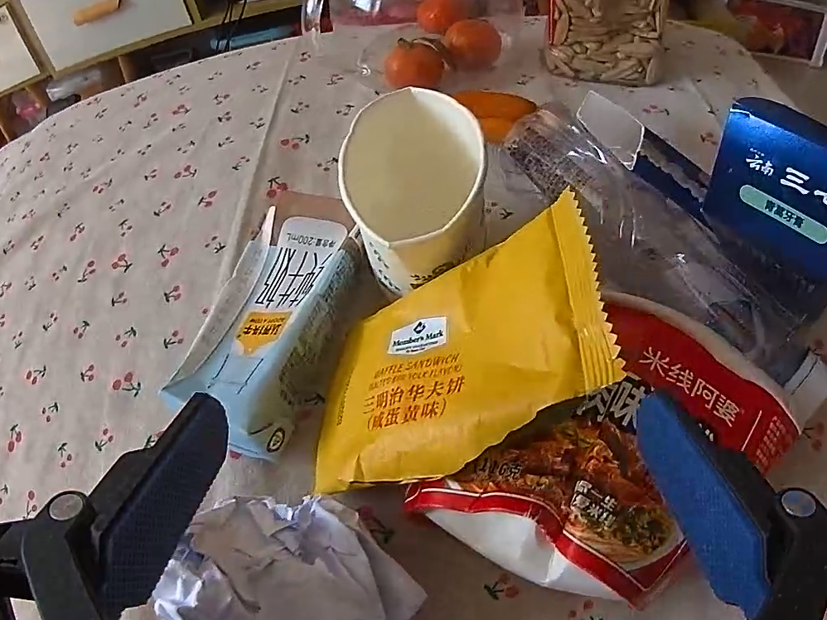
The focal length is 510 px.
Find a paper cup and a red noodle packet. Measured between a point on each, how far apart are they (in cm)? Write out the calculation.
Paper cup: pixel (413, 189), depth ≈ 17.6 cm
Red noodle packet: pixel (618, 454), depth ≈ 12.8 cm
Difference across the image ≈ 9.8 cm
Depth difference = 17.6 − 12.8 = 4.8 cm
Total distance = √(difference across the image² + depth difference²) = √(9.8² + 4.8²) = 10.9 cm
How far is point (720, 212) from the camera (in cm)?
14.8
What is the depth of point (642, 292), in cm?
17.0
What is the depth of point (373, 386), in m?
0.169
